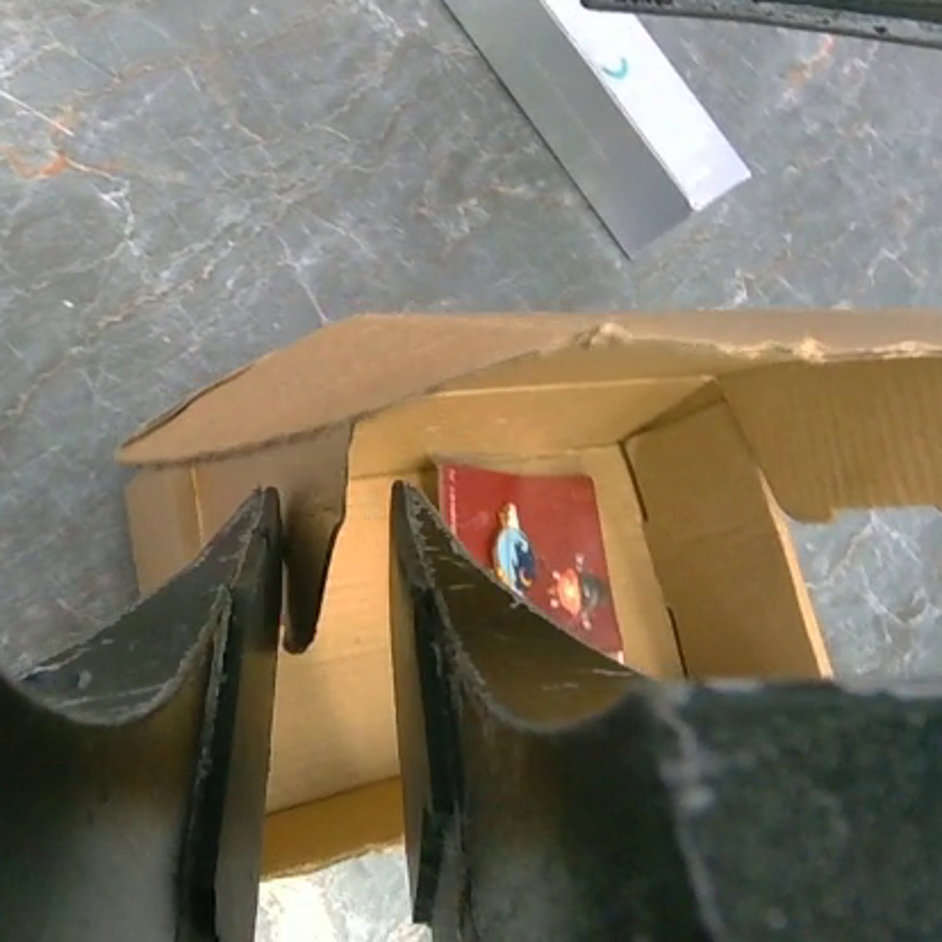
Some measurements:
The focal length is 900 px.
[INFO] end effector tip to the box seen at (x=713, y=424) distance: 179 mm
